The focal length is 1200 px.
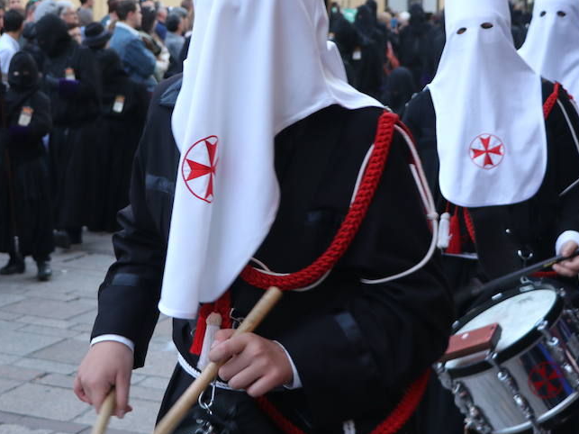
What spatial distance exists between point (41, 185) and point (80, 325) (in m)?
1.54

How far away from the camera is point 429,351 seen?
2487 mm

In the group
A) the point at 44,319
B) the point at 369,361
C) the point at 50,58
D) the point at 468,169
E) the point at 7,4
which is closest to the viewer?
the point at 369,361

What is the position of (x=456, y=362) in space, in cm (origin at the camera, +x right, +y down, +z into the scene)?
(50, 44, 366)

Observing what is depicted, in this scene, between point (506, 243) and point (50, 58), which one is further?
point (50, 58)

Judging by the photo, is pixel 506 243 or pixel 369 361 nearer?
pixel 369 361

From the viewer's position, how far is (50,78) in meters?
9.81

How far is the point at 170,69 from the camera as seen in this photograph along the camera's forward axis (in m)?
10.6

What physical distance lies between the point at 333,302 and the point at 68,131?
7867 millimetres

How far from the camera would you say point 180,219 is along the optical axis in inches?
90.3

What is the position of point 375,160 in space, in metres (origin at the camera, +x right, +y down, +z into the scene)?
(0.17, -0.11, 2.43)

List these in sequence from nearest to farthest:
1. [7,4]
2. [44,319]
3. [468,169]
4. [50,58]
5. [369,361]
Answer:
[369,361] → [468,169] → [44,319] → [50,58] → [7,4]

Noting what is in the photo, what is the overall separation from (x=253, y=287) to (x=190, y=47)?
0.51 metres

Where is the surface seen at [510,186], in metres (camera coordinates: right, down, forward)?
(0.79, -0.11, 4.37)

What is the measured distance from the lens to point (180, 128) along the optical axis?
244 centimetres

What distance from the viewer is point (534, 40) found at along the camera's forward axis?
627 centimetres

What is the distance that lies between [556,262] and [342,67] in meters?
1.96

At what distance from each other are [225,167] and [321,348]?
1.31 feet

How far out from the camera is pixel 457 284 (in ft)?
14.5

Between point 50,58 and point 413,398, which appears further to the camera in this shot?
point 50,58

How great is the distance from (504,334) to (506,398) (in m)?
0.20

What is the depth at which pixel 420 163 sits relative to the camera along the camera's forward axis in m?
2.55

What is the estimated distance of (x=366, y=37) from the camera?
13.5 metres
